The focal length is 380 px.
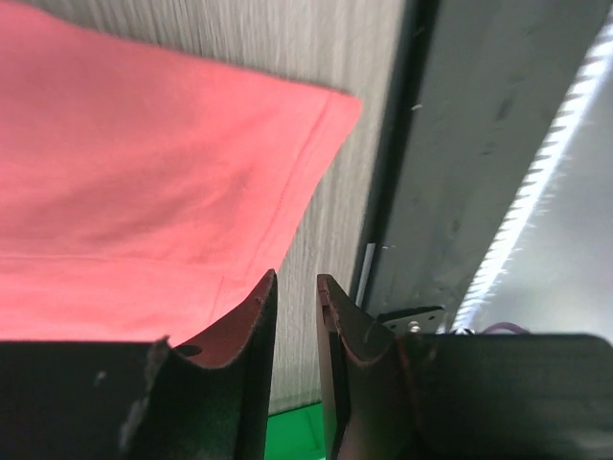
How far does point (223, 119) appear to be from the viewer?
18.1 cm

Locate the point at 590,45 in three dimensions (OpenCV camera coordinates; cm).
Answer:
(15.9, -10.5, 21.0)

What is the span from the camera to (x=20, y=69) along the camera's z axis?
5.71 inches

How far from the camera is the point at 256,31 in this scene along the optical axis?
16.0 cm

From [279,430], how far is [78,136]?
13.41 inches

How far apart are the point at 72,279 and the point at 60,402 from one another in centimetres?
22.0

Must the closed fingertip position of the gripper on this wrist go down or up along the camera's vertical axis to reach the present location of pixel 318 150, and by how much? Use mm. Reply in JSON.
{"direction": "up", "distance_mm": 63}

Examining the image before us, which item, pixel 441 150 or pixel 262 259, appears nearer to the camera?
pixel 441 150

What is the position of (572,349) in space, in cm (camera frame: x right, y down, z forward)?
(2.4, 1.1, 3.4)

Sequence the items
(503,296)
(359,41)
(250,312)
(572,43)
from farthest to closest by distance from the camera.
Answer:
(503,296)
(572,43)
(359,41)
(250,312)

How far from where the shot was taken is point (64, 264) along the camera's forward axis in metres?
0.208

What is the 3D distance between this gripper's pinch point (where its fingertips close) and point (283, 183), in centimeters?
8.2

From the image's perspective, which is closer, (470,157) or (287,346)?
(470,157)

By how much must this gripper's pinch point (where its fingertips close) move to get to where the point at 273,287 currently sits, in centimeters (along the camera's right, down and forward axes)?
(-0.8, 0.1, -2.2)

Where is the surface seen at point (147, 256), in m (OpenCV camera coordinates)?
(-0.095, 0.014, 0.221)

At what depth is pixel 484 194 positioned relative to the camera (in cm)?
26.5

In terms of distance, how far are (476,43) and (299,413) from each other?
0.373 metres

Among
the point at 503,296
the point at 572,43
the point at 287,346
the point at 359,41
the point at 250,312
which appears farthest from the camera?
the point at 503,296

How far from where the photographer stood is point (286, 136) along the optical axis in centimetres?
19.7

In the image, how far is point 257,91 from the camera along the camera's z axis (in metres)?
0.177

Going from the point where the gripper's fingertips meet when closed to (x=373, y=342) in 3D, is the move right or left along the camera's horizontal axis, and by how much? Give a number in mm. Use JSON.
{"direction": "right", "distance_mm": 17}

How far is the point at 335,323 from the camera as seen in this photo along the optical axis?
9.3 cm

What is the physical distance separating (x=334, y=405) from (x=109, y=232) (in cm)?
18.0

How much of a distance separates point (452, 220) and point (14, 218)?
0.876 feet

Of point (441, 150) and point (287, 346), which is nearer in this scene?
point (441, 150)

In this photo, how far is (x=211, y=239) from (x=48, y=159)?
91 millimetres

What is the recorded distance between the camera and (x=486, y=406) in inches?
1.21
